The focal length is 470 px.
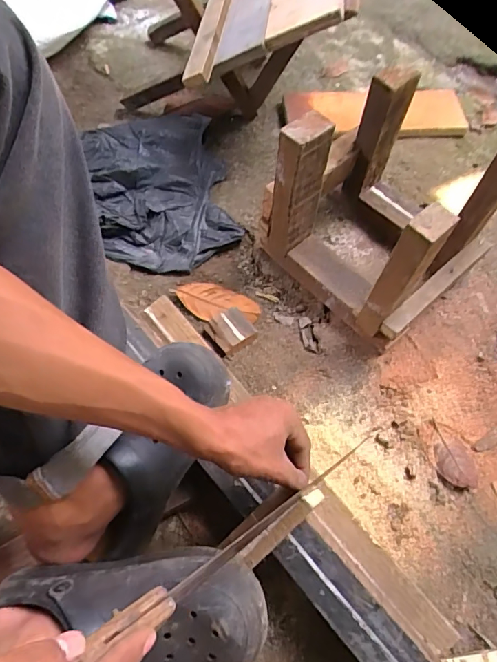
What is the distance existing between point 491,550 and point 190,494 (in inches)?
15.04

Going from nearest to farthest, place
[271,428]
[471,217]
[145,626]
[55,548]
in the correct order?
1. [145,626]
2. [271,428]
3. [55,548]
4. [471,217]

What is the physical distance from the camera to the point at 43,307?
0.984 feet

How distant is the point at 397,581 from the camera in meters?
0.502

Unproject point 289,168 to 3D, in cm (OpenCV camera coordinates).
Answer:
(5.3, -20.8, 60.4)

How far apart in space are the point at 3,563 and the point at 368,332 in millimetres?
556

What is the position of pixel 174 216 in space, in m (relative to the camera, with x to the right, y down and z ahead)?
(-0.127, -0.196, 0.806)

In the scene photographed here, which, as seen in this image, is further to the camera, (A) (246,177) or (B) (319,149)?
(A) (246,177)

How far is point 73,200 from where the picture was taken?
372 mm

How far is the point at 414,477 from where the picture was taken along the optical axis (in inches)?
24.74

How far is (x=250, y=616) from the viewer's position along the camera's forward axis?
1.341 ft

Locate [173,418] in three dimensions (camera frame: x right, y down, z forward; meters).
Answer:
(-0.056, 0.066, 0.353)

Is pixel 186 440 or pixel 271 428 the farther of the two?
pixel 271 428

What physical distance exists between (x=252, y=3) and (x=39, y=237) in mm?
624

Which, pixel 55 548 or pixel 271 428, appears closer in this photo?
pixel 271 428

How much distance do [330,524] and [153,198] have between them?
1.900 ft

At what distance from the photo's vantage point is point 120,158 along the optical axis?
2.716ft

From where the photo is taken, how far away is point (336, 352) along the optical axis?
704 mm

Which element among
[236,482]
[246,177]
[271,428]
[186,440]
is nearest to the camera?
[186,440]

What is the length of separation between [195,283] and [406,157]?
49.3 cm

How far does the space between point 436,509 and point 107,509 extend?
1.347 feet

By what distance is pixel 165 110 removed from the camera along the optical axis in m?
0.928

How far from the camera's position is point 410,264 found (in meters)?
0.547
